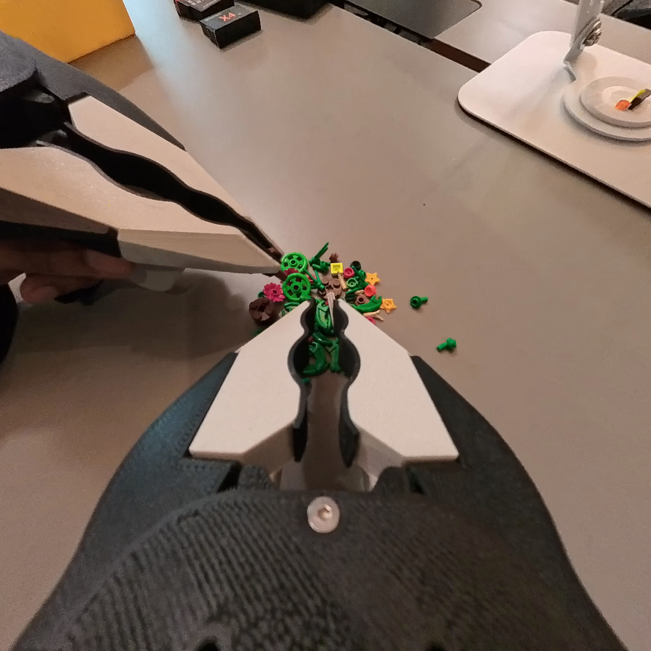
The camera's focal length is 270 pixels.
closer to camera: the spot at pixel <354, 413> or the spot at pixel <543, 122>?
the spot at pixel <354, 413>
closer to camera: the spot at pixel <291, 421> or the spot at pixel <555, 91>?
the spot at pixel <291, 421>
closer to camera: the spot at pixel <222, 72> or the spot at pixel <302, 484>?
the spot at pixel <302, 484>
